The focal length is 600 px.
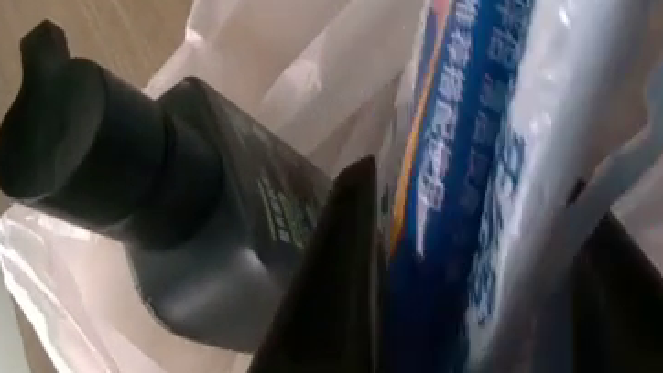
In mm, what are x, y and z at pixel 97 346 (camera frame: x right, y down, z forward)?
(-63, 44, 171)

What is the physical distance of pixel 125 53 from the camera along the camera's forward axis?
329mm

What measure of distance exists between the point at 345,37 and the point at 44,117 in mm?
130

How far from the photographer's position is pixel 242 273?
13.7 centimetres

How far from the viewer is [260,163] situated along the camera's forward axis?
159 mm

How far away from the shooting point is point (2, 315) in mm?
1433

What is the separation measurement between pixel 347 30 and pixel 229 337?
0.134 meters

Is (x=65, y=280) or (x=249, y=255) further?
(x=65, y=280)

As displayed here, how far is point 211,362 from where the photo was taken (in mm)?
186

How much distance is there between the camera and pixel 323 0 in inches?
10.10

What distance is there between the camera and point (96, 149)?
12.5 cm

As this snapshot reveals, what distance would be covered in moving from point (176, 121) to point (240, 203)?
24mm

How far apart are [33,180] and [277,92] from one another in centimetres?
13.1

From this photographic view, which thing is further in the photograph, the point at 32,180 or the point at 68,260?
the point at 68,260

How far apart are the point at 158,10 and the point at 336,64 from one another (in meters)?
0.144

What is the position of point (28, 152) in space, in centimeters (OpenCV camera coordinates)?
(-6.0, -0.7, 12.8)

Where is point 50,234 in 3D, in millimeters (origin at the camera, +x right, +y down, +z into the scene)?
(-84, 15, 191)

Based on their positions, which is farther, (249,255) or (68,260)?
(68,260)

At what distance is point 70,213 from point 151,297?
2.7 centimetres

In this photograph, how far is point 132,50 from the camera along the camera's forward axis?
0.328 m

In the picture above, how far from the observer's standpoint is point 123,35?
0.337 metres
